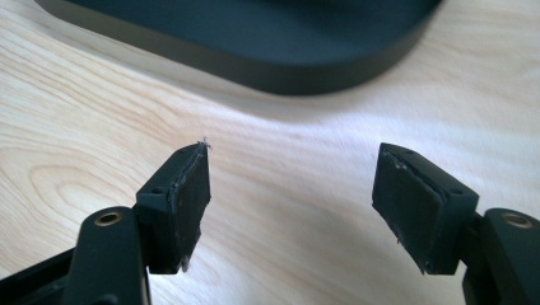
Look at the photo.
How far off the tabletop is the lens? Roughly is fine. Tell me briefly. The camera is at 13 centimetres.
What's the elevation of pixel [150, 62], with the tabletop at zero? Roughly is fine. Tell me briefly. Its height is 0 centimetres.
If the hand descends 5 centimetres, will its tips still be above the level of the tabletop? no
